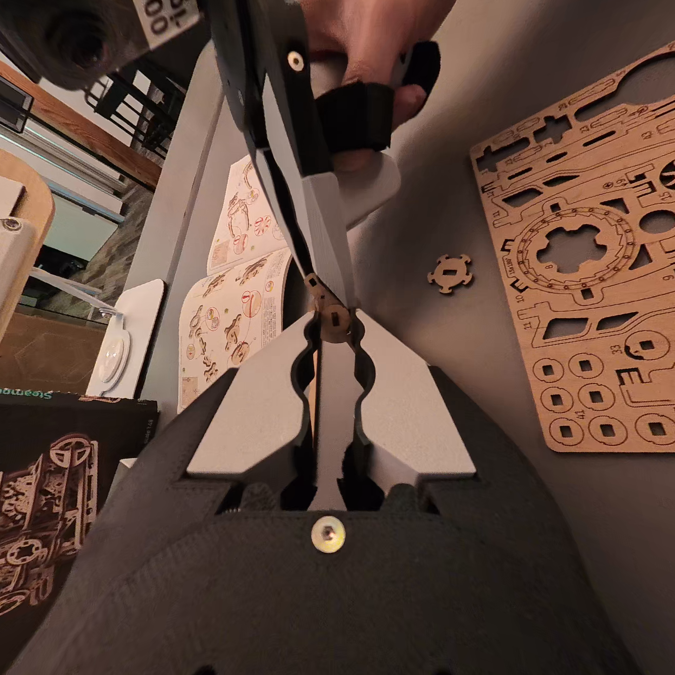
The estimated depth of the spot at pixel x=516, y=325 from the camera is 13.0 centimetres.
The estimated depth of the grey table near x=420, y=219 from the camera is 17.7 centimetres.
The estimated depth of the spot at pixel x=440, y=285 from the camera is 15.5 centimetres.
The estimated depth of the round wooden disc near x=334, y=323 from the camera is 15.2 centimetres.
The estimated depth of the parts sheet near x=584, y=292 from the camera is 11.9 centimetres.
The estimated depth of the spot at pixel x=386, y=129 from the camera is 12.8 centimetres.
